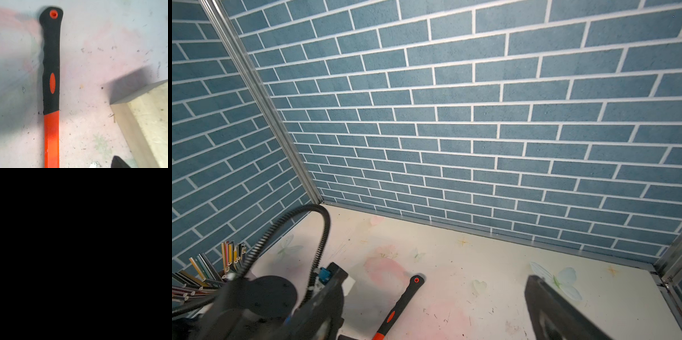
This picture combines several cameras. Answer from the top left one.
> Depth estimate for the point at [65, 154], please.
17.2 cm.
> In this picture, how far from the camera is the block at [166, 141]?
18.6 cm.
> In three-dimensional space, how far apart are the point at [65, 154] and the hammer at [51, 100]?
6.8 cm.
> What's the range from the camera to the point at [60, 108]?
18.1 cm.
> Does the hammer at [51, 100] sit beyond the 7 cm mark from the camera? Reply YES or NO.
YES.
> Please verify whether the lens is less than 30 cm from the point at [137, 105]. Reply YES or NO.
YES.
